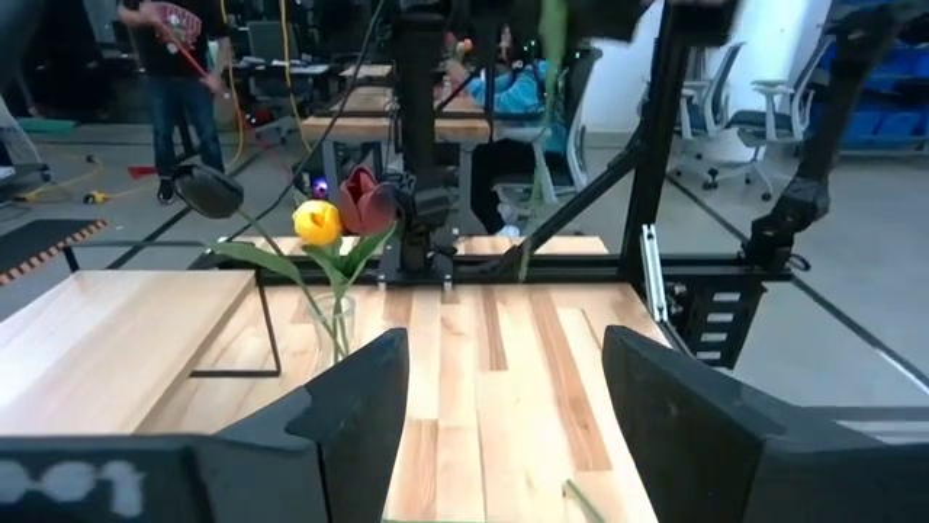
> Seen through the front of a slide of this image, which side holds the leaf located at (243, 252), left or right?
left
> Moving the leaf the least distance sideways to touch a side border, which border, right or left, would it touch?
left
